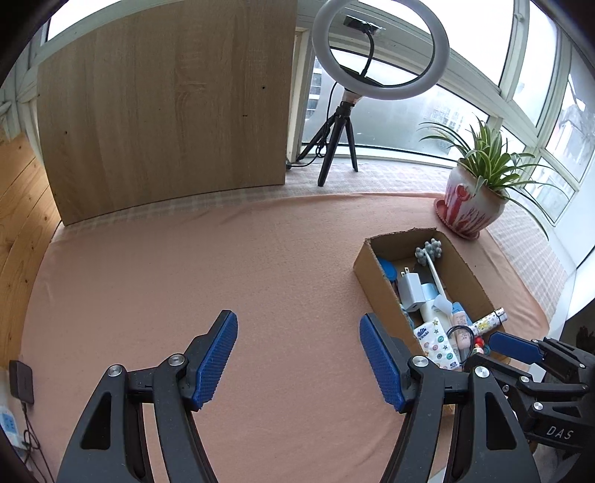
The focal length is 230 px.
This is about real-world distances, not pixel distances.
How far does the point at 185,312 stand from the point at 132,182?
29.3cm

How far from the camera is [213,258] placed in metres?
0.324

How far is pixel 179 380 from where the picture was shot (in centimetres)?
6.4

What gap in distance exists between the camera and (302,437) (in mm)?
187

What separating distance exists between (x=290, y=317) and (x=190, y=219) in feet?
0.807

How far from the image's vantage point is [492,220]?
37.1cm

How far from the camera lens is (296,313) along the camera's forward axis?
0.286 m

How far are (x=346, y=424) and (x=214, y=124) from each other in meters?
0.491

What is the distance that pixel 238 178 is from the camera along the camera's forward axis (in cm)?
43.0

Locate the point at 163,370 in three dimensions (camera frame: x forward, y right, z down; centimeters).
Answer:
(6.4, -4.9, 4.2)

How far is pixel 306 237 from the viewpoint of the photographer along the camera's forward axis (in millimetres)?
375

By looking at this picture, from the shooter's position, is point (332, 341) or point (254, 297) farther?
point (254, 297)

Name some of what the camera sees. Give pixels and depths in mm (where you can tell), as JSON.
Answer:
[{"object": "wooden board", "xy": [167, 111], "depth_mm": 293}, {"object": "box", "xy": [376, 282], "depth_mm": 280}, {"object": "tripod", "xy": [372, 55]}]

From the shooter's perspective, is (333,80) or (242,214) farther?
(333,80)

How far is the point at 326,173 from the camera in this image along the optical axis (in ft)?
1.551

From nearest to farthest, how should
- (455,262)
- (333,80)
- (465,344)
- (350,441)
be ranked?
(350,441) < (465,344) < (455,262) < (333,80)

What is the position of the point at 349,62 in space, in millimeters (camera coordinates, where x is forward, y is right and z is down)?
(321, 99, -373)

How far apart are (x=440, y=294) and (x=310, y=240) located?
0.219 m
